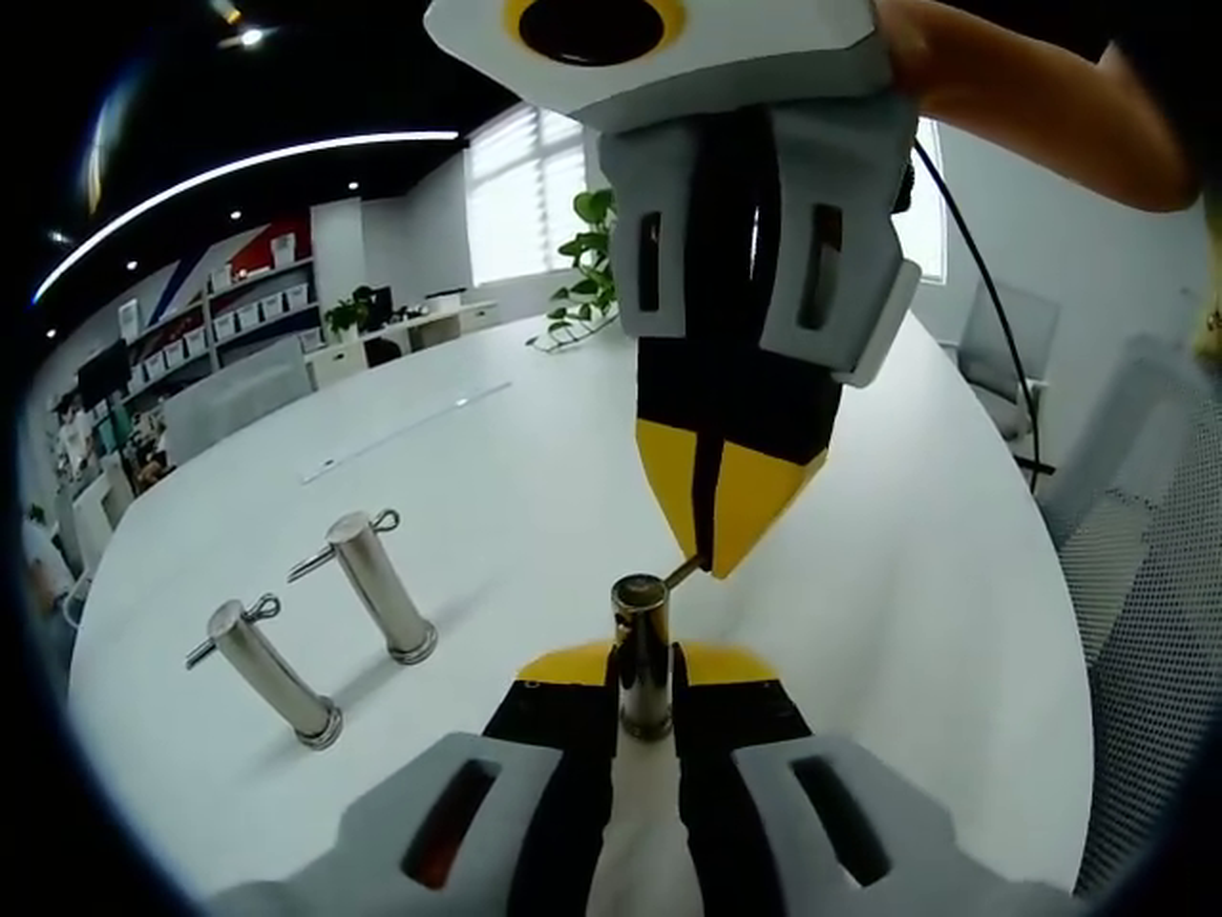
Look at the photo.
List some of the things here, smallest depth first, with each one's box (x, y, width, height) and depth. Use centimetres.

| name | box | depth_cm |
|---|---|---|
| green potted plant | [527, 189, 92, 164] | 63.3 |
| green potted plant | [325, 296, 44, 46] | 235.3 |

